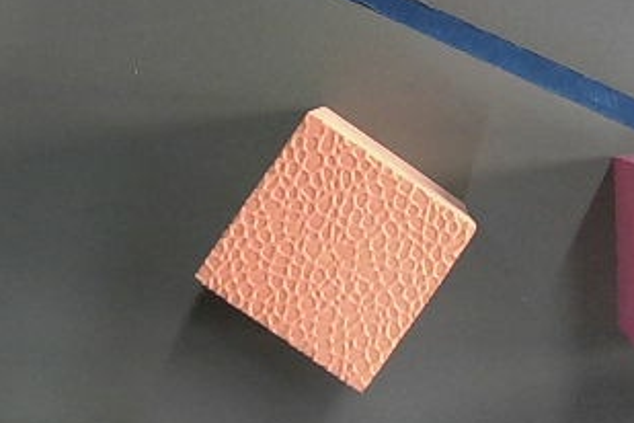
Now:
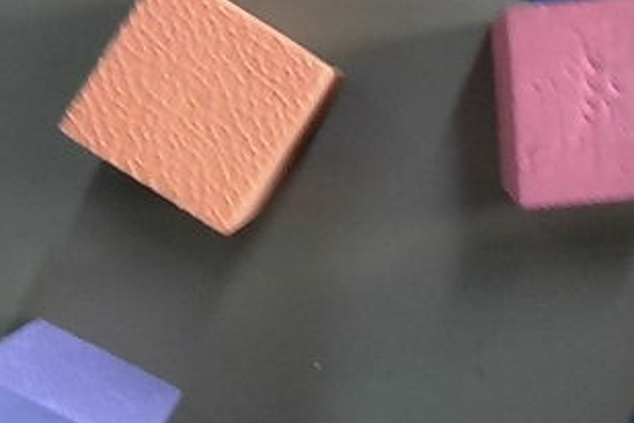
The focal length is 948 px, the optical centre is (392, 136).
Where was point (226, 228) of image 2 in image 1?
[363, 386]
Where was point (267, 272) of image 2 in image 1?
[372, 401]
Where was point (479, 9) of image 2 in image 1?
[603, 144]
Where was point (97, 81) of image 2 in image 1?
[237, 229]
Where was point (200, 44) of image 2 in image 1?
[344, 195]
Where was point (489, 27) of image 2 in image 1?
[612, 163]
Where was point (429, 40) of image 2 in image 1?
[551, 172]
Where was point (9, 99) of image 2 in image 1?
[113, 213]
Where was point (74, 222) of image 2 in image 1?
[175, 342]
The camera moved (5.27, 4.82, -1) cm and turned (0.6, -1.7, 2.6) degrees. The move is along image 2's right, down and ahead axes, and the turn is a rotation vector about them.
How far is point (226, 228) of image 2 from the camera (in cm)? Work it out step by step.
Same point in image 1: (363, 386)
Lens distortion: small
With the camera's turn undone = (363, 386) rotated by (-0.6, 1.7, -2.6) degrees = (403, 397)
Shift in x = 403 − 226 = 177 px
Pixels from centre = 403 − 392 = 11 px
Depth = (focal length × move right − pixels from centre × move ahead) ÷ shift = (948 × 5.27 − 11 × (-1)) ÷ 177 = (4995.96 − (-11)) ÷ 177 = 5006.96 ÷ 177 = 28.3 cm
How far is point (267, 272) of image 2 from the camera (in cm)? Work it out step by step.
Same point in image 1: (372, 401)
Lens distortion: small
With the camera's turn undone = (372, 401) rotated by (-0.6, 1.7, -2.6) degrees = (412, 412)
Shift in x = 412 − 267 = 145 px
Pixels from centre = 412 − 392 = 20 px
Depth = (focal length × move right − pixels from centre × move ahead) ÷ shift = (948 × 5.27 − 20 × (-1)) ÷ 145 = (4995.96 − (-20)) ÷ 145 = 5015.96 ÷ 145 = 34.6 cm
